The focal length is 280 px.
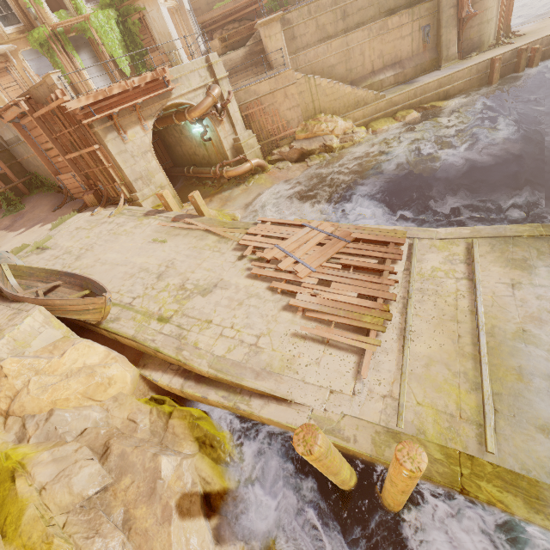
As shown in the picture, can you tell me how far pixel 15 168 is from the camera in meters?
15.9

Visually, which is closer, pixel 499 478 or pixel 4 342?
pixel 499 478

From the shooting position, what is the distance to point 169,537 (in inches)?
169

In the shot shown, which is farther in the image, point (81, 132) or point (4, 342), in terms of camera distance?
point (81, 132)

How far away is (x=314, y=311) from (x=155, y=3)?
24454mm

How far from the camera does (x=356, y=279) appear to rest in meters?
7.63

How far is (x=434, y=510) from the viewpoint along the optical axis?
4723mm

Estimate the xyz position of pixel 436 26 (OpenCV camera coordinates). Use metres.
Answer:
(10.53, -16.26, 17.97)

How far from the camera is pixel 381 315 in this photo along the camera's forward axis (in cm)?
659

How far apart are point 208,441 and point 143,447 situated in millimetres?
1255

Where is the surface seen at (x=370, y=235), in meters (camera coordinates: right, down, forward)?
(3.10, -1.29, 8.88)

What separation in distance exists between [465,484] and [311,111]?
61.5 feet

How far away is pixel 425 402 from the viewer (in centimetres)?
509

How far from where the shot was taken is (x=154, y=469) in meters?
4.96

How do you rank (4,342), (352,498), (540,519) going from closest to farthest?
(540,519) < (352,498) < (4,342)

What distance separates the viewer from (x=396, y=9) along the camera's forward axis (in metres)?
17.3

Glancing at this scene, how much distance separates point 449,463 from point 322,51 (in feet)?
72.0

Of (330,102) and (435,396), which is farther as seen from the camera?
(330,102)

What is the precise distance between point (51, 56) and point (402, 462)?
27.7 metres

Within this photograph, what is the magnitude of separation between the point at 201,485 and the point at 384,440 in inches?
138

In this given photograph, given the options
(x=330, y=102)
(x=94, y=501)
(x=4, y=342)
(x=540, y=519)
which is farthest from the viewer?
(x=330, y=102)

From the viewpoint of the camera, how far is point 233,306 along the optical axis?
780cm

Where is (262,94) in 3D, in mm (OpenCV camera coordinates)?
(-731, -10557, 16125)
